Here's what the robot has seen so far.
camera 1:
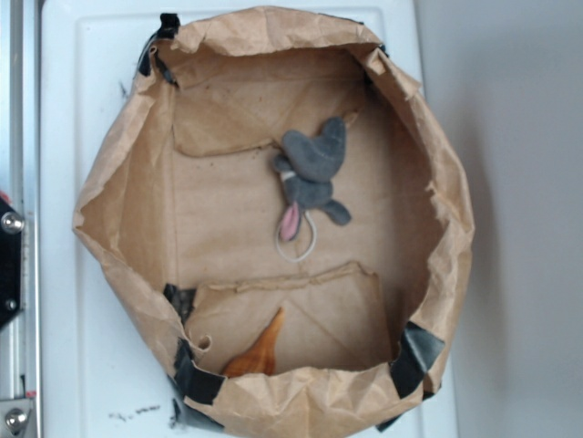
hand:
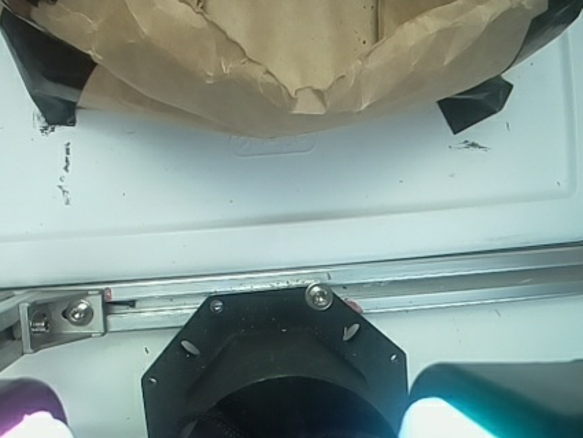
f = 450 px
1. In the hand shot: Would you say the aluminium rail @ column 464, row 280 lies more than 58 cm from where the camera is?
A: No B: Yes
A
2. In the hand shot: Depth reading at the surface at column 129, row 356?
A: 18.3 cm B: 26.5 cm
B
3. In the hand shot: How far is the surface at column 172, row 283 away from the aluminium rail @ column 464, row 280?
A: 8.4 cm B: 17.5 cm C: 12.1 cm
B
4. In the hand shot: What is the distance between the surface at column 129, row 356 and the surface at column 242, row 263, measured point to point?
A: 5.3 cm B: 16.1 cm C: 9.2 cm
C
